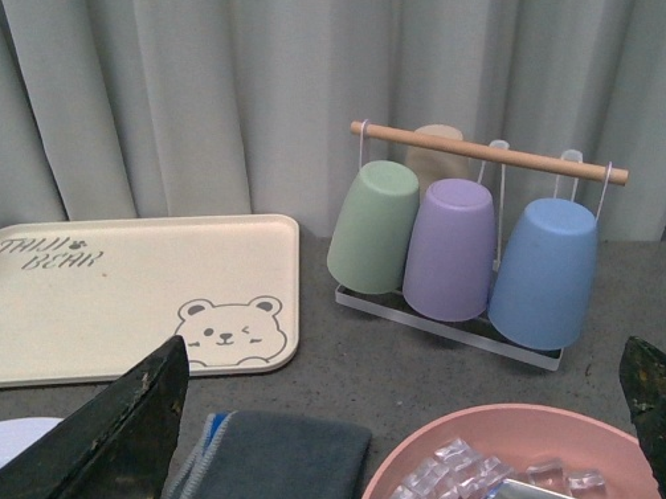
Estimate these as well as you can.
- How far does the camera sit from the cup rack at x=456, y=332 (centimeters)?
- 50.8 centimeters
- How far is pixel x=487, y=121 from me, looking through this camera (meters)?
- 0.612 meters
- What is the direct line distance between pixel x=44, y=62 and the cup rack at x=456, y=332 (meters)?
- 0.511 meters
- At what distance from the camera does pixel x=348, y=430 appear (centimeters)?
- 41.0 centimeters
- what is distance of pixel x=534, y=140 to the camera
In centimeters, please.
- 63.3 centimeters
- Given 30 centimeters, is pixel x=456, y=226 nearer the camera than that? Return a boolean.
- false
